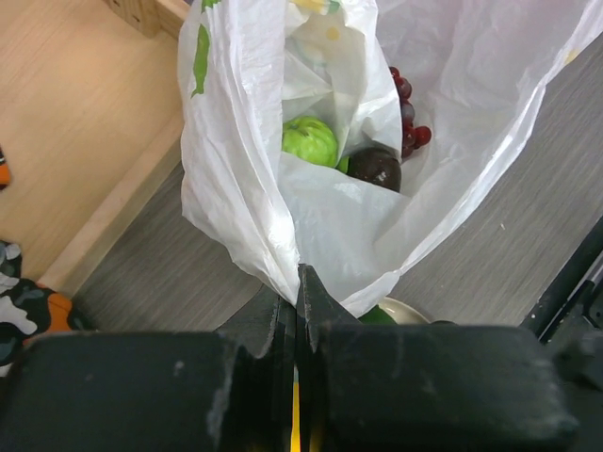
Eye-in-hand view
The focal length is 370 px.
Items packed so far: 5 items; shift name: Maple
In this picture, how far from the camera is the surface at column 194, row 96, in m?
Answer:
0.132
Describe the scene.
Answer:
A dark gripper is at the lower edge of a white plastic bag, which hangs open to show a light green item, a dark oval fruit and some red grapes. Below the bag is a grey surface, with a light wooden piece on the left and a patterned black, orange and white item at the left edge.
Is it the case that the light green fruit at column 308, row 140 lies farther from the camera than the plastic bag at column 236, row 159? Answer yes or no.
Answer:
yes
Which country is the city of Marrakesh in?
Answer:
Marrakesh is in Morocco.
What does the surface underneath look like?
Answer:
Grey, with a faint wood-like grain
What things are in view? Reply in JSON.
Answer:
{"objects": ["white plastic bag", "light green fruit or vegetable", "dark oval fruit", "red grapes", "light wooden piece", "patterned black, orange and white item", "black gripper"]}
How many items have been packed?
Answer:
5 items
